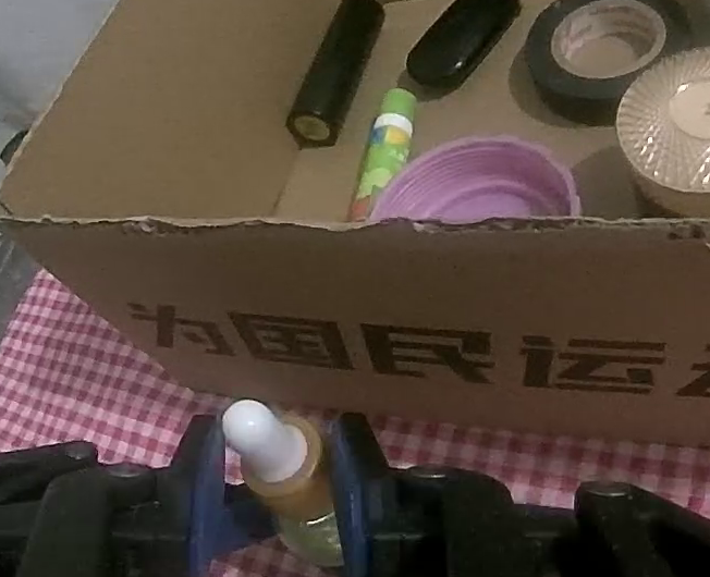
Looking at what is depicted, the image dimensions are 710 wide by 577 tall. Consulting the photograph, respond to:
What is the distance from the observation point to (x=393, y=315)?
0.18m

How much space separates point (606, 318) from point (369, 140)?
17.0 centimetres

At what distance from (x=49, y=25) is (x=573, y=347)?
130.5cm

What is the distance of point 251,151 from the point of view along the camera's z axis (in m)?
0.31

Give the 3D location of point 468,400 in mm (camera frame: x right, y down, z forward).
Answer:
(31, 30, 219)

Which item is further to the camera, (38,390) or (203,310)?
(38,390)

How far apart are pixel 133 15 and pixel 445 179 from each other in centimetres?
12.0

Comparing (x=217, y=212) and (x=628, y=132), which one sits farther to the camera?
(x=217, y=212)

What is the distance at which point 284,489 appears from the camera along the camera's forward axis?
0.431 ft

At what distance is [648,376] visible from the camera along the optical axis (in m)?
0.17

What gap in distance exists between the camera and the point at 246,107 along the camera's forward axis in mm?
311

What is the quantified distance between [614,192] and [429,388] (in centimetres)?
10.0

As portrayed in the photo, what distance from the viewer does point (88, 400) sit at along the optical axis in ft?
1.02

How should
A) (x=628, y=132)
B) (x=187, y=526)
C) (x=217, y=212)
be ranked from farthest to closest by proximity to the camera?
1. (x=217, y=212)
2. (x=628, y=132)
3. (x=187, y=526)

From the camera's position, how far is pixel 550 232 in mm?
136

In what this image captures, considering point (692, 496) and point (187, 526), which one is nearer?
point (187, 526)

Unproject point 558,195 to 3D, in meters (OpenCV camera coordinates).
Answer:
(0.065, -0.029, 0.253)

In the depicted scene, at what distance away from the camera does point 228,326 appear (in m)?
0.22

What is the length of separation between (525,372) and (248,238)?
73mm

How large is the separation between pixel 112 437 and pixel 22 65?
1.14 metres

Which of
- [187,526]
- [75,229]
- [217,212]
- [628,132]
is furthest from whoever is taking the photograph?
[217,212]

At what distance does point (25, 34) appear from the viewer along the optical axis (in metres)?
1.23

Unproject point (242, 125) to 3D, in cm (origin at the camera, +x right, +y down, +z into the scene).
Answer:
(-4.3, -6.3, 30.8)
